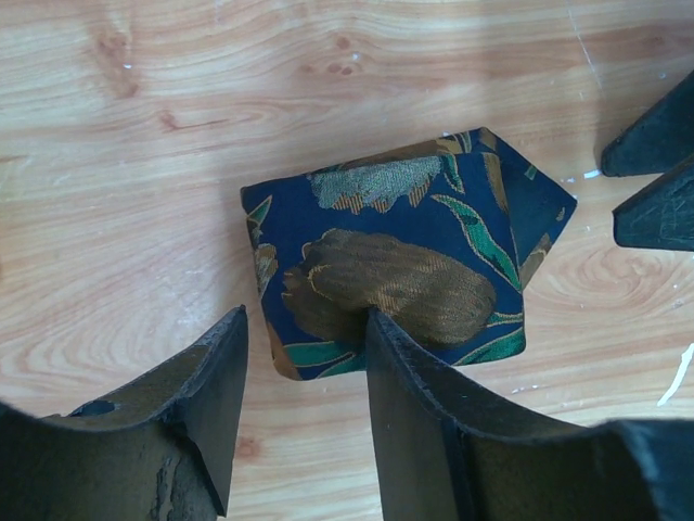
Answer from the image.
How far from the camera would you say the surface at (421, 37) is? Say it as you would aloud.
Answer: Twenty centimetres
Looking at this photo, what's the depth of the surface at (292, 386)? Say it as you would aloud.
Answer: Twenty centimetres
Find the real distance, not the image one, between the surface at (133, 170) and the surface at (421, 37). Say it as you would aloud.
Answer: Thirteen centimetres
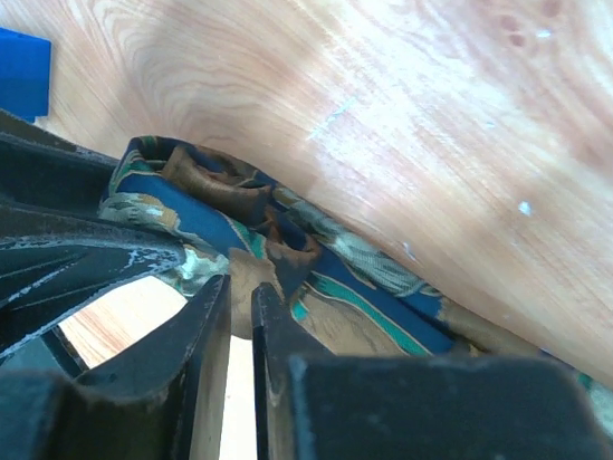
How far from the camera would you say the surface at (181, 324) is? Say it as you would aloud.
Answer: Ten centimetres
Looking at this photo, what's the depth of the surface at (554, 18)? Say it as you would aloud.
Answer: Fourteen centimetres
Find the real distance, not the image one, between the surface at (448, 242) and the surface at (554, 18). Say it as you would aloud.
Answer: Seven centimetres
